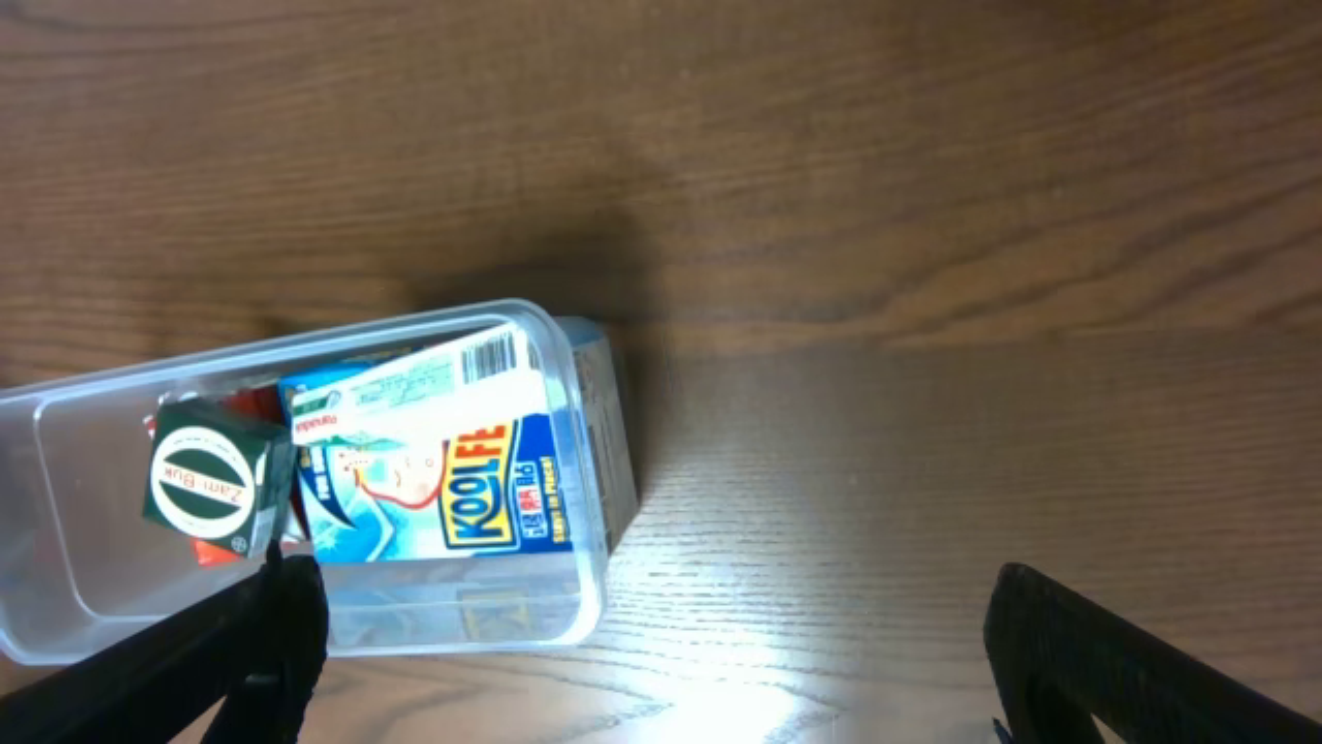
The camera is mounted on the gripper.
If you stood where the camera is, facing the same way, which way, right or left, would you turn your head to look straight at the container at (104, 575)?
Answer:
left
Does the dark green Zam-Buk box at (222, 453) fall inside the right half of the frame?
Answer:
no
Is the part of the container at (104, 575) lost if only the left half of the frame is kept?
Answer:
no
